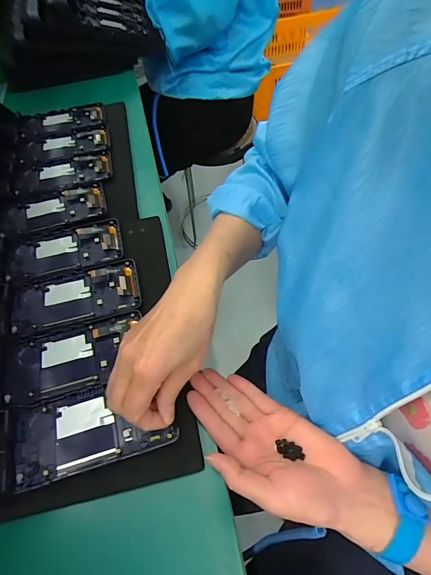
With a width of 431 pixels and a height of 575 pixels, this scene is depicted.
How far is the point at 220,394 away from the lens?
35.8 cm

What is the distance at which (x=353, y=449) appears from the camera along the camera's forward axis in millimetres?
315

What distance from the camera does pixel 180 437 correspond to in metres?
0.34

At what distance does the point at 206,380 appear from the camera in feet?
1.20

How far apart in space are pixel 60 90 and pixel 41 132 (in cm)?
16.7

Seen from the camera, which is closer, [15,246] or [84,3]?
[15,246]

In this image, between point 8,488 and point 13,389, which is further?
point 13,389

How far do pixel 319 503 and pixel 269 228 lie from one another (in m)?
0.27

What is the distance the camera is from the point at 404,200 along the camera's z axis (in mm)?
237

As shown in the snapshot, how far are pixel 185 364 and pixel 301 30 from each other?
5.975 feet

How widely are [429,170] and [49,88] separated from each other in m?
0.76

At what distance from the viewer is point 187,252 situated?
135.5cm

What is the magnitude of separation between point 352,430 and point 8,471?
0.31 m

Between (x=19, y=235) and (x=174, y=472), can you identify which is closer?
(x=174, y=472)

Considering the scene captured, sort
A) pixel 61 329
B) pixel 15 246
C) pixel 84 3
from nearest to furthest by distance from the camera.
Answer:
pixel 61 329, pixel 15 246, pixel 84 3

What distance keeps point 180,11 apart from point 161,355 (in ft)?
2.44

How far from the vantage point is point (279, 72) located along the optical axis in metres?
1.47

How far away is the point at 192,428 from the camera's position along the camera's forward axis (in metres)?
0.34

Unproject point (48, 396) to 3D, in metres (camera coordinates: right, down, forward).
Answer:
(-0.176, 0.115, 0.366)

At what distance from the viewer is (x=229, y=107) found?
0.90 meters

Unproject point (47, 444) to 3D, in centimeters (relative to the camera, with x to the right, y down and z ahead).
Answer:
(-16.4, 15.3, 33.7)

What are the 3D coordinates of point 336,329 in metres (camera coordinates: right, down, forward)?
(0.104, 0.036, 0.297)

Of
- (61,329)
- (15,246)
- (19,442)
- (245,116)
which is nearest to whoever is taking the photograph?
(19,442)
